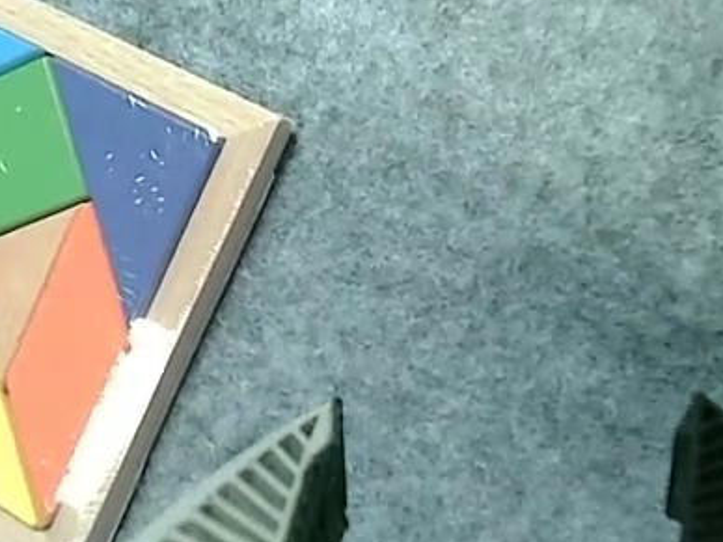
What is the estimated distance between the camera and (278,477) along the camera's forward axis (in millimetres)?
105

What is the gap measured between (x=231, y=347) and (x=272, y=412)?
0.021 meters

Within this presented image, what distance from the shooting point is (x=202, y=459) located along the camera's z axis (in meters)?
0.234

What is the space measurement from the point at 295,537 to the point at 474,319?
0.117 metres

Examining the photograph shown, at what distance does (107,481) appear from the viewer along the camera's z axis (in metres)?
0.240

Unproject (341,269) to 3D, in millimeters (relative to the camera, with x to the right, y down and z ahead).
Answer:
(-5, 0, 220)

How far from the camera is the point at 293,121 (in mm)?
223

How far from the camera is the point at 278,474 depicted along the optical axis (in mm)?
106

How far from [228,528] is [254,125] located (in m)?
0.141

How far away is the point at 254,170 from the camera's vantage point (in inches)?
8.68

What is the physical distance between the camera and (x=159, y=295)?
0.232m

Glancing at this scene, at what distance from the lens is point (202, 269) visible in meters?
0.226

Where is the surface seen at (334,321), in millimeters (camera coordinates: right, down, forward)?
(-7, 13, 221)

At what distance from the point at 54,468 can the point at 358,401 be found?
0.305ft

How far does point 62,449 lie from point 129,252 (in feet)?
0.198

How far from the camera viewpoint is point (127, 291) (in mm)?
235

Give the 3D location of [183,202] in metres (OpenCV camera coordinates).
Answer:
(-0.047, -0.018, 0.227)

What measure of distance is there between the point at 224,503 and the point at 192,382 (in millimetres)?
138
